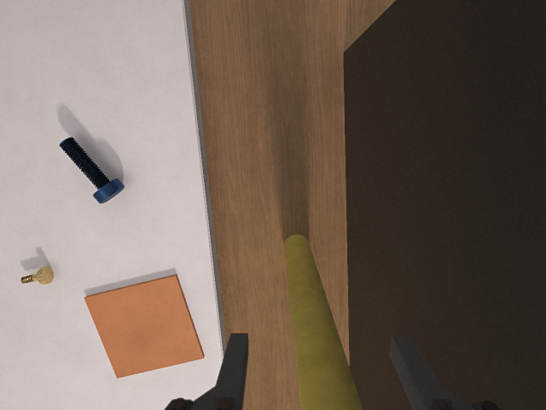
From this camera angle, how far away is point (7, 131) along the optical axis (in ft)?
1.19

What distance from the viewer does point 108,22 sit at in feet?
1.11

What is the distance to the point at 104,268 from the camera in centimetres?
39.6

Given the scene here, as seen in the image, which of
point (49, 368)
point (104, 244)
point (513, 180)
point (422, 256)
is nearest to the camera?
point (513, 180)

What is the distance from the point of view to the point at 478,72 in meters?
0.39

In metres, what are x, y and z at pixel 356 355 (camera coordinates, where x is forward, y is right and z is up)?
(1.181, 0.282, -0.511)

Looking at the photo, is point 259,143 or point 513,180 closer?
point 513,180

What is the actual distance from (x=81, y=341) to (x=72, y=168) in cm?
20.7

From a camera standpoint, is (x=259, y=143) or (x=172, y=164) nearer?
(x=172, y=164)

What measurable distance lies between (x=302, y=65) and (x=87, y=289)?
91.5 cm

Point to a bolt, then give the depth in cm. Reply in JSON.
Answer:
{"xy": [92, 172], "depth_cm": 35.0}

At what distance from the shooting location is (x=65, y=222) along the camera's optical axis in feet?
1.26

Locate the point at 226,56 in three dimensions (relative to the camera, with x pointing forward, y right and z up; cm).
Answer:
(107.5, -14.3, 45.7)

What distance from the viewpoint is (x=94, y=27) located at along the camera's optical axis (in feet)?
1.12

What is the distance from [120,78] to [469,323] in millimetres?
501

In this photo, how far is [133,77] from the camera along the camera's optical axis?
35.1 centimetres

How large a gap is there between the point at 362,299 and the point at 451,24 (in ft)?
2.58

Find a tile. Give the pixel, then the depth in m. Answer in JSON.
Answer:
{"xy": [145, 326], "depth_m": 0.407}

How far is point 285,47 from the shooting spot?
3.510ft
